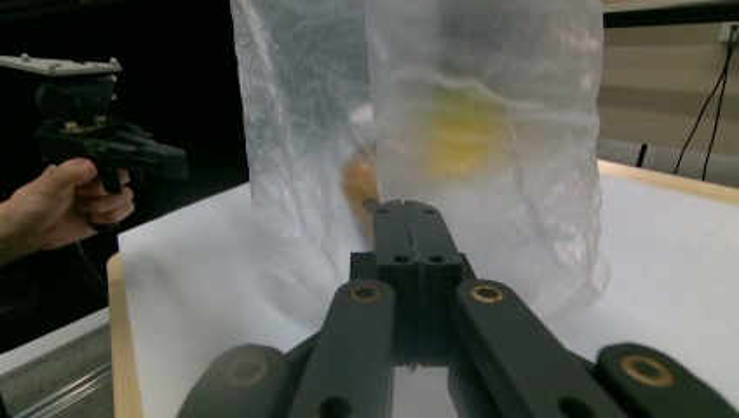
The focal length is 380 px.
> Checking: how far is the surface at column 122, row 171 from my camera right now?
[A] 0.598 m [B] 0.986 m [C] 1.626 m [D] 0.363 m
D
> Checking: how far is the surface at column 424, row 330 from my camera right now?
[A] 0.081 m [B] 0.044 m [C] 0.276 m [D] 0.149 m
A
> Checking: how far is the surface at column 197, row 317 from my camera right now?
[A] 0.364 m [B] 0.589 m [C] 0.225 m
A
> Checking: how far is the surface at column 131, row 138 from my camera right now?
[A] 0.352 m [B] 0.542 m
A
